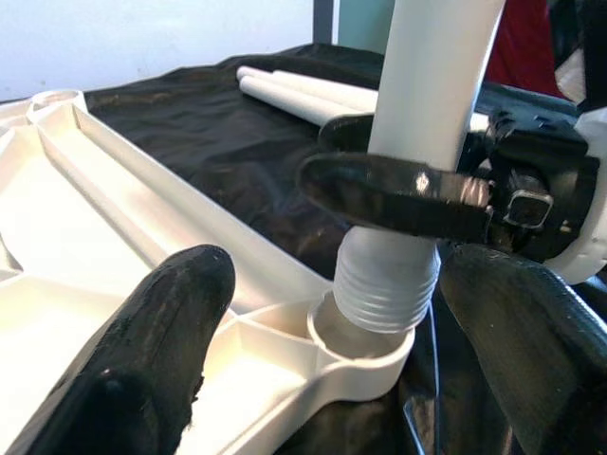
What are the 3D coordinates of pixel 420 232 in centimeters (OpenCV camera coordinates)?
(4.0, 0.2, 13.9)

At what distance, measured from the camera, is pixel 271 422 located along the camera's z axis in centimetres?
16.6

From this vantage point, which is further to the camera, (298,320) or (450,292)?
(298,320)

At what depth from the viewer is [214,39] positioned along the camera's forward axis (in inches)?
31.12

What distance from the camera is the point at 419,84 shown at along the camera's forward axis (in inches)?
5.20

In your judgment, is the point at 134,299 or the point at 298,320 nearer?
the point at 134,299

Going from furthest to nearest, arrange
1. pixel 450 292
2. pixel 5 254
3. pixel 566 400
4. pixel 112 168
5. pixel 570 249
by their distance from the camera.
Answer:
pixel 112 168 → pixel 5 254 → pixel 570 249 → pixel 450 292 → pixel 566 400

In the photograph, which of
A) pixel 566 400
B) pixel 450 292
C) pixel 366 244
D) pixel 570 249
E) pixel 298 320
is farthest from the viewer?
pixel 298 320

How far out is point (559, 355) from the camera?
0.062m

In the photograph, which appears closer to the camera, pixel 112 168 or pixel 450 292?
pixel 450 292

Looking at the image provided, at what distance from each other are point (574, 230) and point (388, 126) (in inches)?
2.89

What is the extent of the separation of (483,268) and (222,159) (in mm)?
359

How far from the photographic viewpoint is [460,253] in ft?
0.308

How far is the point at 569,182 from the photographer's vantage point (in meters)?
0.129

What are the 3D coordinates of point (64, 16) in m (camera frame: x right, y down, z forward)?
(-0.377, -0.324, 0.591)

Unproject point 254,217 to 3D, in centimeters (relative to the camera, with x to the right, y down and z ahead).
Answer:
(-4.5, -0.7, 32.3)

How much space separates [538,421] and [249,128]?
45.1cm

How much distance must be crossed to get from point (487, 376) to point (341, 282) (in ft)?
0.342

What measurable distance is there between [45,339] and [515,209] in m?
0.243

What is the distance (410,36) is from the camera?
0.128m

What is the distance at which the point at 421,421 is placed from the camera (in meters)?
0.184

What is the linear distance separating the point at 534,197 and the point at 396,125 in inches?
2.05

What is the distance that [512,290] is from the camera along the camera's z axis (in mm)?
74
